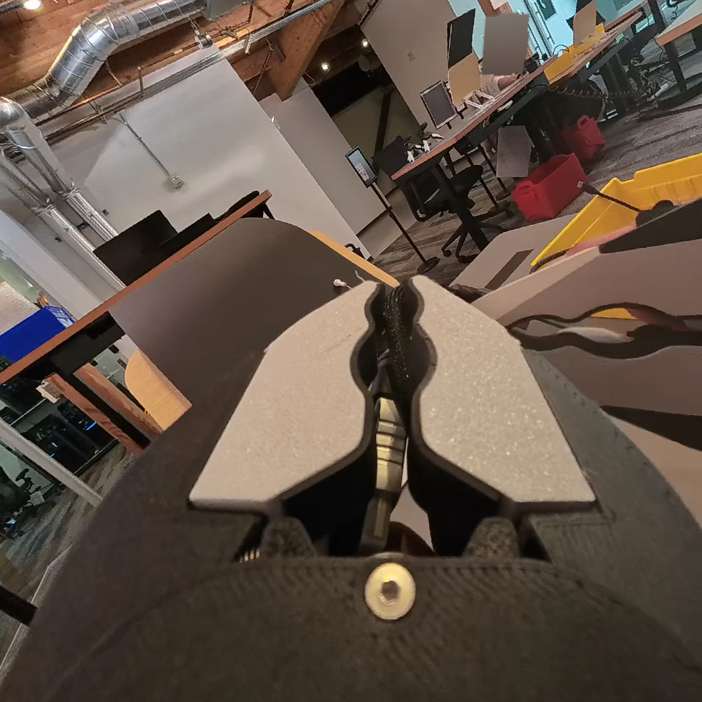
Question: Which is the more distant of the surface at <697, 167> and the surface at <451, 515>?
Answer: The surface at <697, 167>.

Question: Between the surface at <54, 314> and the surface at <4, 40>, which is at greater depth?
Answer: The surface at <4, 40>.

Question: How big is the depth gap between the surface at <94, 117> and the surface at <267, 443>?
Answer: 3.77 m.

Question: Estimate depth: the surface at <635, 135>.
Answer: 2.76 m.

